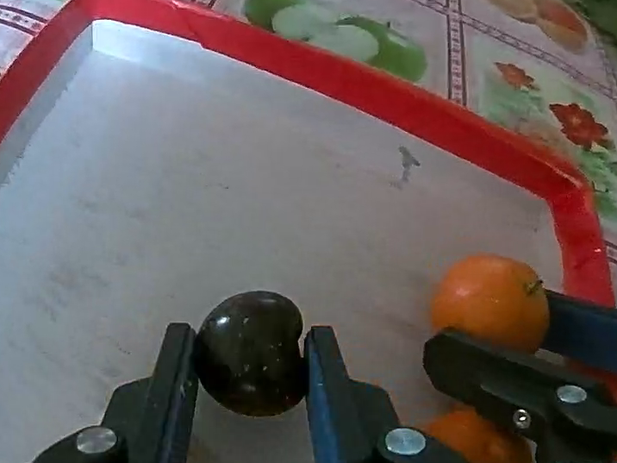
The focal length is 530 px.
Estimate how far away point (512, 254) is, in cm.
17.6
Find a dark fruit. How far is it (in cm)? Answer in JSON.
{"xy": [248, 360], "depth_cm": 11.0}
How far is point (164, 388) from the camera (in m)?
0.094
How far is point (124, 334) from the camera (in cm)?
13.3
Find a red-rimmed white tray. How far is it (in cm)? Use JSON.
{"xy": [162, 159], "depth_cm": 16.4}
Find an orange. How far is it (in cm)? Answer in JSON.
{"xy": [493, 298], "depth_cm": 12.9}
